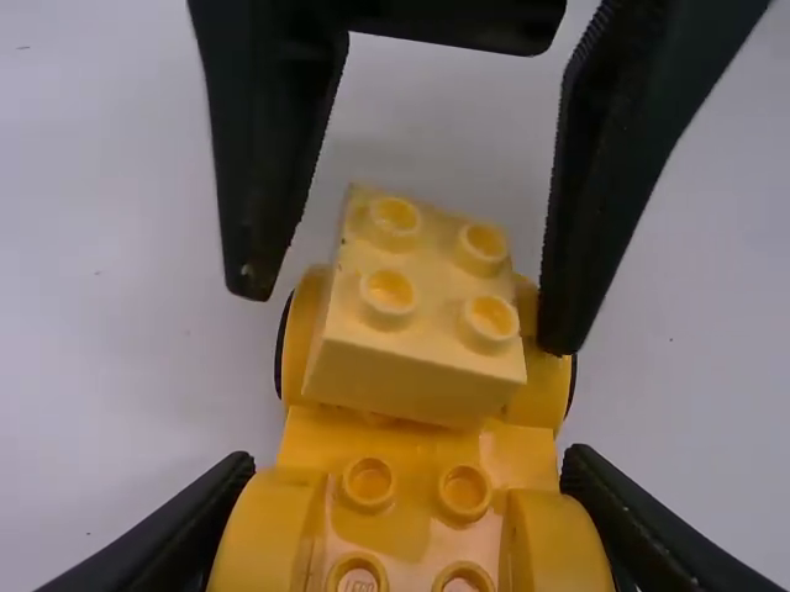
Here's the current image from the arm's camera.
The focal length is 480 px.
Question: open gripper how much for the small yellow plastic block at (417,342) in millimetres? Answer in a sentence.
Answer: The physical width of the small yellow plastic block at (417,342) comes out to 31 mm.

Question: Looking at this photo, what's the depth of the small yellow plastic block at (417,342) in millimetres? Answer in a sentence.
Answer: The camera is separated from the small yellow plastic block at (417,342) by 73 mm.

